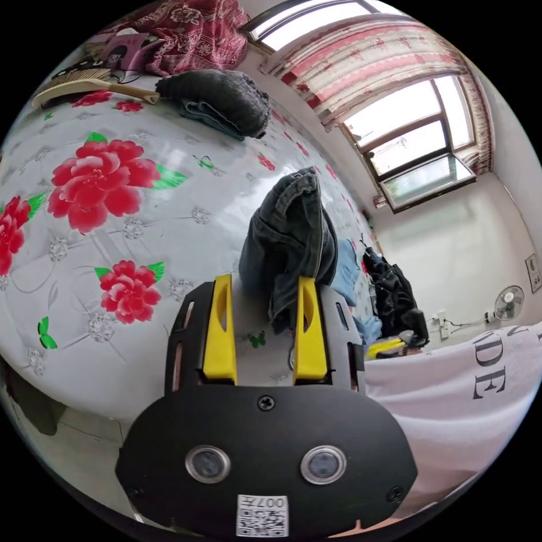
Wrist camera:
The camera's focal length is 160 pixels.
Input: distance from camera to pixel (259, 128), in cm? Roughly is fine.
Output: Depth: 34 centimetres.
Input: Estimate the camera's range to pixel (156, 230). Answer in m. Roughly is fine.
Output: Maybe 0.18 metres.
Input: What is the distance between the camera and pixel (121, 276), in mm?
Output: Pixel (121, 276) sits about 138 millimetres away.
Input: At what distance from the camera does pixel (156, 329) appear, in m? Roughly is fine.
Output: Depth: 0.15 metres.
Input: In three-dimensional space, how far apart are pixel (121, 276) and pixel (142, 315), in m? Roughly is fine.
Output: 0.05 metres
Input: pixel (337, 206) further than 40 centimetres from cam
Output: Yes.
